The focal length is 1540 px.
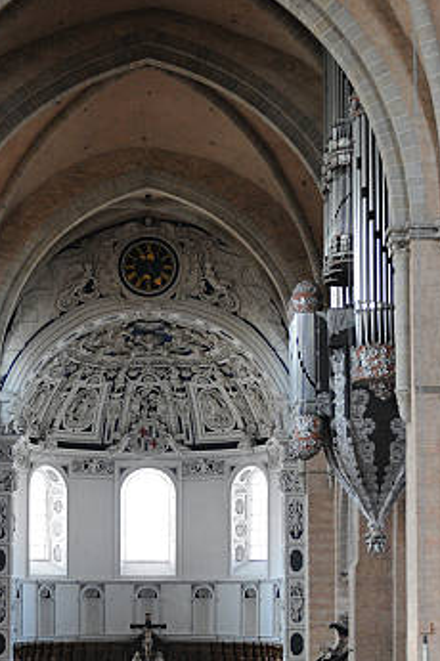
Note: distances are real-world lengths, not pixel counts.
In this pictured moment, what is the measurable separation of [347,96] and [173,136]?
40.8ft

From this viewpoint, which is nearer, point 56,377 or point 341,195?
point 341,195

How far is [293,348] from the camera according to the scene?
27536 mm

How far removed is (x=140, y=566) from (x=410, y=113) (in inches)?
1220

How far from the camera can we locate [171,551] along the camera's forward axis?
172 feet

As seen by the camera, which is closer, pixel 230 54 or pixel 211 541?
pixel 230 54

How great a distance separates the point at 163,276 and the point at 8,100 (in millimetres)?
12980

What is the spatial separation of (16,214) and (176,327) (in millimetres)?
8756

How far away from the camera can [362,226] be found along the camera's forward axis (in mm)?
25597

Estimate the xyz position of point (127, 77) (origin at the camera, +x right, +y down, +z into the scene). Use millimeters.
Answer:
(-2191, -5965, 36526)

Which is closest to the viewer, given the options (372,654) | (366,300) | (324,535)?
(366,300)

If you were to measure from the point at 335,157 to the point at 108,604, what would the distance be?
27.2 m

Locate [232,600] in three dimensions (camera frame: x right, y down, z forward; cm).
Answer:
(42, 900, 5080)

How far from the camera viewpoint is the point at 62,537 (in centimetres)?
5170

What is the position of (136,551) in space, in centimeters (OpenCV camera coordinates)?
(-287, 762, 5267)

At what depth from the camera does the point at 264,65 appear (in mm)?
33617

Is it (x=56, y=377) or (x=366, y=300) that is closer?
(x=366, y=300)

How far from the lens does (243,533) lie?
2033 inches

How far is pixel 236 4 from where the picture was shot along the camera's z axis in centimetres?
3229

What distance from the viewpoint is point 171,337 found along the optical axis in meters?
47.6

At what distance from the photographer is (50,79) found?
33283 millimetres

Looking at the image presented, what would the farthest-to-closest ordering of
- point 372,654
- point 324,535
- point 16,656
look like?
point 16,656 > point 324,535 > point 372,654

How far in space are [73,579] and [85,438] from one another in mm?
4793
